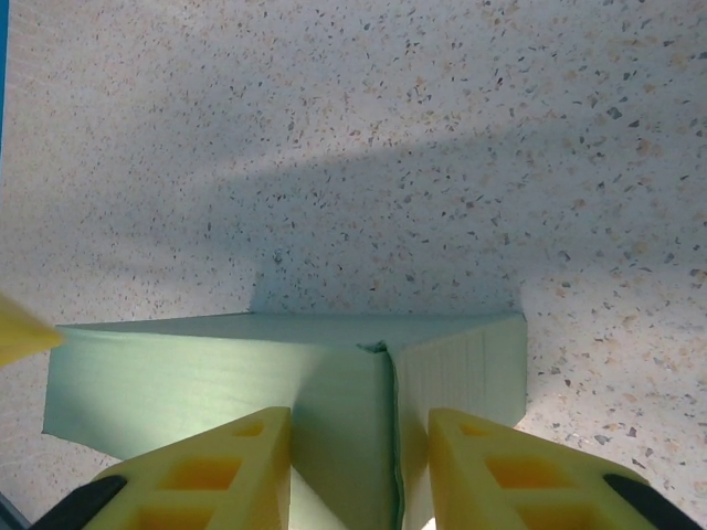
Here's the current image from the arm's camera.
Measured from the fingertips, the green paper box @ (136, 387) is 7 cm away.
